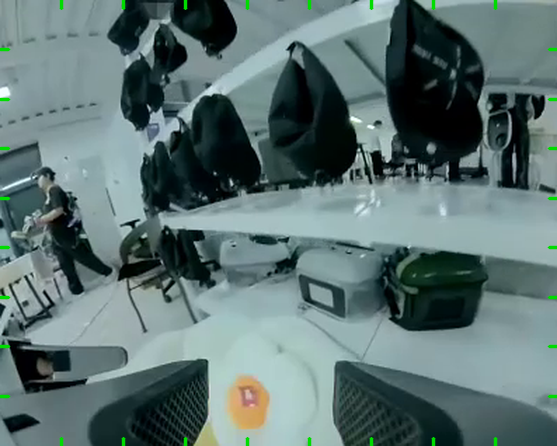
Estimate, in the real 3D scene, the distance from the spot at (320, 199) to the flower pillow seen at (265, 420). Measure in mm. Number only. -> 595
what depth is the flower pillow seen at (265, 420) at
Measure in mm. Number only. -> 309
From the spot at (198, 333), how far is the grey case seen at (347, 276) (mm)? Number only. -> 538
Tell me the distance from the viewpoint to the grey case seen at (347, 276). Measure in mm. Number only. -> 688
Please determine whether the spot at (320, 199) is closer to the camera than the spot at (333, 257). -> Yes.
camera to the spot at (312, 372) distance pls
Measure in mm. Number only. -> 356
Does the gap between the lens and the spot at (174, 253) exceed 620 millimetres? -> Yes.
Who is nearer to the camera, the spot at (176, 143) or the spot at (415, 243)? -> spot at (415, 243)
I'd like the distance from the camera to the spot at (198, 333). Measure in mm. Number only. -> 609
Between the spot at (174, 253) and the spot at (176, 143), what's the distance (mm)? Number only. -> 487
